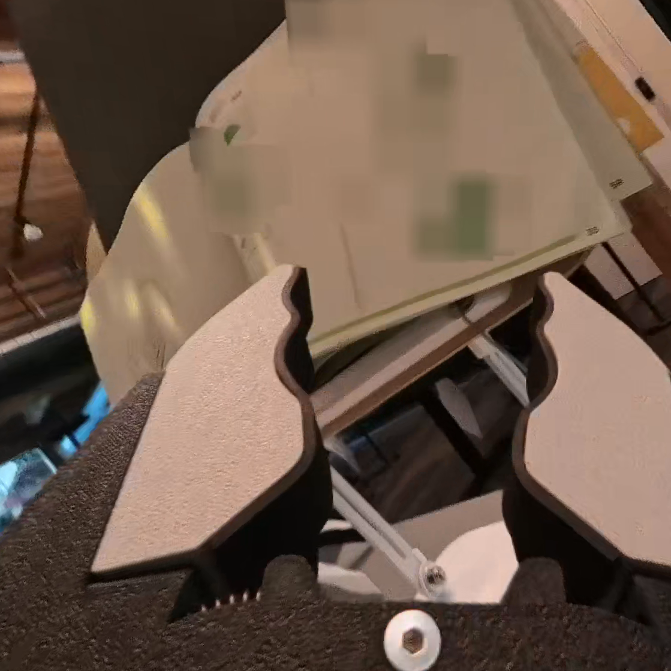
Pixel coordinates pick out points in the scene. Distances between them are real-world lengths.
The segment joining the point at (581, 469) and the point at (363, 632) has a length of 38 mm.
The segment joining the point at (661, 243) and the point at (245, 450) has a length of 2319 mm.
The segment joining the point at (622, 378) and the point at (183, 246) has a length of 266 mm.
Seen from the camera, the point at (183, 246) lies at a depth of 301 mm.
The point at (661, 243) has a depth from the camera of 1848 mm.
